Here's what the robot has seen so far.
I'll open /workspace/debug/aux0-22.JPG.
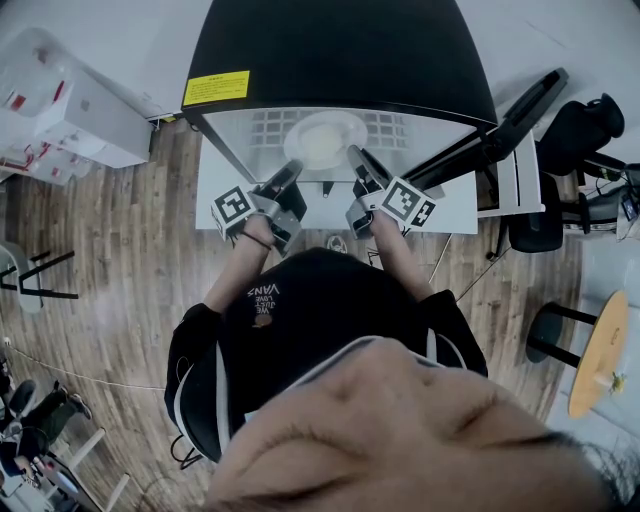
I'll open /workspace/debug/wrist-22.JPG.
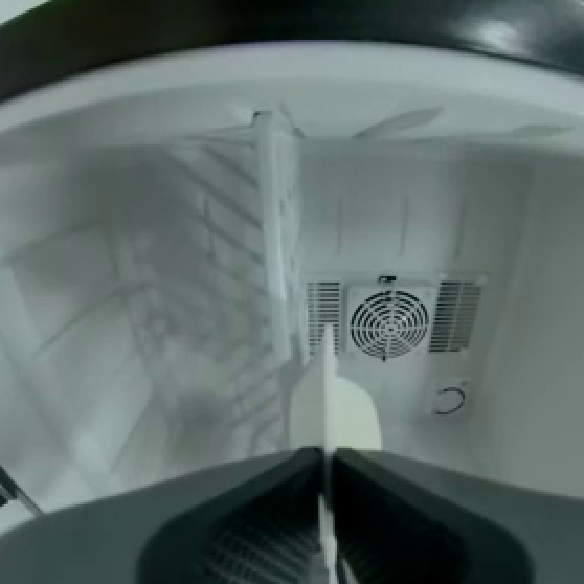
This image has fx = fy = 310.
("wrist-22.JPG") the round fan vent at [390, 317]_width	0.082 m.
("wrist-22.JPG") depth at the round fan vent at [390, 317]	0.307 m.
